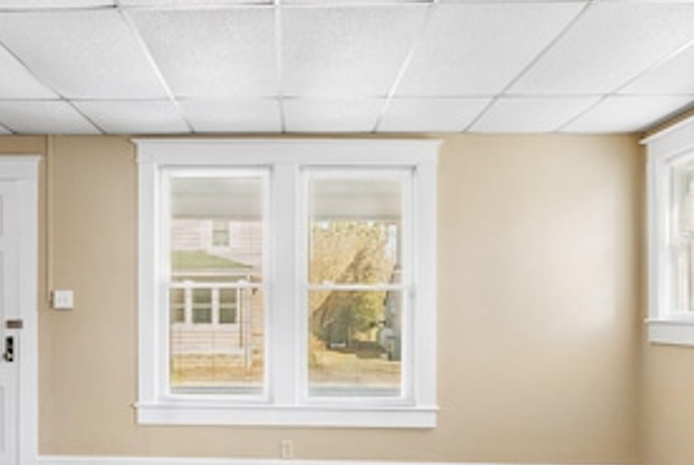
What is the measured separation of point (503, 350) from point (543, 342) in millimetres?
276

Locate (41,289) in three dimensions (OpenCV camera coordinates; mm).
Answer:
(-2149, 406, 4635)

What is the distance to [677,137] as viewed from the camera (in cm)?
456

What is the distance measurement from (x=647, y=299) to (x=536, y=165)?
3.76ft

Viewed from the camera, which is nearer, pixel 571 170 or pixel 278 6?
pixel 278 6

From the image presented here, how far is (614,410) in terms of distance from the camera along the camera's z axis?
4806mm

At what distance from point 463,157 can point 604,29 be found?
1829 mm

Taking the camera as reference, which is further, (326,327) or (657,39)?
(326,327)

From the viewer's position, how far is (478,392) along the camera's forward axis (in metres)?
4.78

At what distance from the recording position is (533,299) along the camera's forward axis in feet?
15.9

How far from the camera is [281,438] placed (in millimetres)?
4659

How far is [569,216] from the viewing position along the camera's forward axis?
16.2 ft

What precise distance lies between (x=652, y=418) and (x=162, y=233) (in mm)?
3511

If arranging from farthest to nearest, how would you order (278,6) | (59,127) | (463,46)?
(59,127), (463,46), (278,6)

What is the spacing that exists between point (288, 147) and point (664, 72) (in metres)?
2.25

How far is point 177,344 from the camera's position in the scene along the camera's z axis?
189 inches

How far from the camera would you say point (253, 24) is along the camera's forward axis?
296 cm

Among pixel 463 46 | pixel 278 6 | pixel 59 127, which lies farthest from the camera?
pixel 59 127

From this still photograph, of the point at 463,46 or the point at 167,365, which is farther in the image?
the point at 167,365

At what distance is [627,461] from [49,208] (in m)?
4.32

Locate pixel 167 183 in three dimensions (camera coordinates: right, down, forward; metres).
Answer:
(-1.29, -0.33, 4.87)

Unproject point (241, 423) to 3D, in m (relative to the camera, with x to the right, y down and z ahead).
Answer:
(-0.75, 1.34, 4.66)

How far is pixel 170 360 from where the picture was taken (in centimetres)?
478
